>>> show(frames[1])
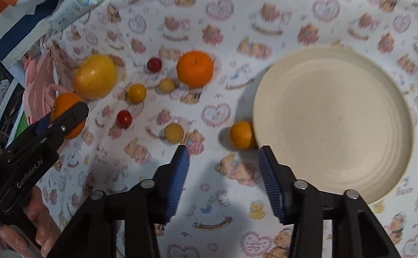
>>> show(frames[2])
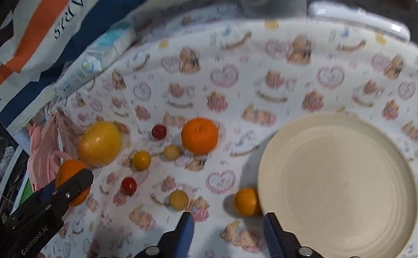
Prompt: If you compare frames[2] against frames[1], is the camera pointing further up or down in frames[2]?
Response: up

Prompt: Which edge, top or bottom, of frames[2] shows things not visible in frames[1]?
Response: top

